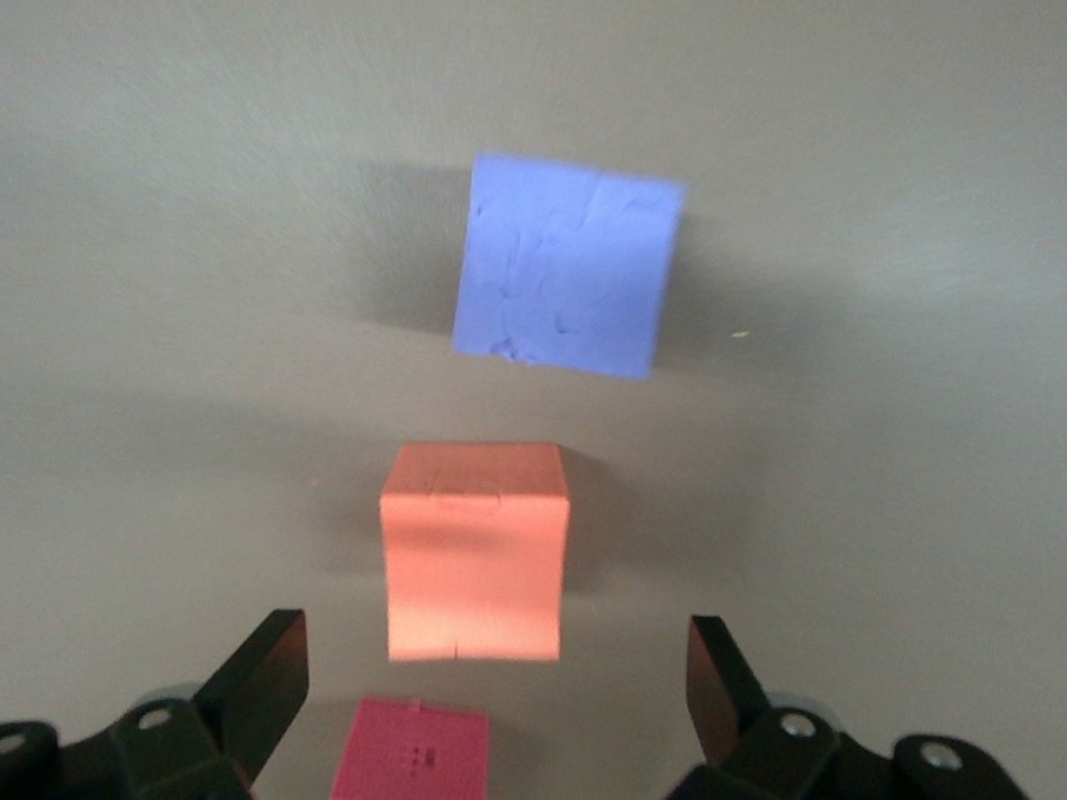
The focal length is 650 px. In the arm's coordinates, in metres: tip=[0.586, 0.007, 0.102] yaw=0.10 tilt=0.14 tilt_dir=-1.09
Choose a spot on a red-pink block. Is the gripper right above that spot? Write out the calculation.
Red-pink block: at (415, 754)
Going straight down, the gripper lands at: (499, 556)
Gap right in the image ≈ -0.039 m
Gap up in the image ≈ -0.104 m
Image right, in the arm's axes = (cos(yaw), sin(yaw)) = (cos(0.10), sin(0.10)) = (0.995, 0.100)
Image up, in the arm's axes = (-sin(yaw), cos(yaw)) = (-0.100, 0.995)
Move = gap right × image right + gap up × image up = -0.039 × (0.995, 0.100) + (-0.104) × (-0.100, 0.995) = (-0.028, -0.107) m
Goal = tip + move = (0.586, 0.007) + (-0.028, -0.107) = (0.558, -0.100) m
Distance to move = √((-0.028)² + (-0.107)²) = 0.111 m
Lined up (within 0.02 m)? 0.111 ≥ 0.02, so no
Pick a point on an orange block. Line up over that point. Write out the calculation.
Orange block: at (475, 549)
Going straight down, the gripper lands at: (499, 556)
Gap right in the image ≈ -0.007 m
Gap up in the image ≈ 0.004 m
Image right, in the arm's axes = (cos(yaw), sin(yaw)) = (cos(0.10), sin(0.10)) = (0.995, 0.100)
Image up, in the arm's axes = (-sin(yaw), cos(yaw)) = (-0.100, 0.995)
Move = gap right × image right + gap up × image up = -0.007 × (0.995, 0.100) + 0.004 × (-0.100, 0.995) = (-0.007, 0.003) m
Goal = tip + move = (0.586, 0.007) + (-0.007, 0.003) = (0.579, 0.010) m
Distance to move = √((-0.007)² + 0.003²) = 0.008 m
Lined up already (within 0.02 m)? 0.008 < 0.02, so yes
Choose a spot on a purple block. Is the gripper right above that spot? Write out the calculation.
Purple block: at (571, 264)
Going straight down, the gripper lands at: (499, 556)
Gap right in the image ≈ 0.025 m
Gap up in the image ≈ 0.096 m
Image right, in the arm's axes = (cos(yaw), sin(yaw)) = (cos(0.10), sin(0.10)) = (0.995, 0.100)
Image up, in the arm's axes = (-sin(yaw), cos(yaw)) = (-0.100, 0.995)
Move = gap right × image right + gap up × image up = 0.025 × (0.995, 0.100) + 0.096 × (-0.100, 0.995) = (0.015, 0.098) m
Goal = tip + move = (0.586, 0.007) + (0.015, 0.098) = (0.601, 0.105) m
Distance to move = √(0.015² + 0.098²) = 0.099 m
Lined up (within 0.02 m)? 0.099 ≥ 0.02, so no
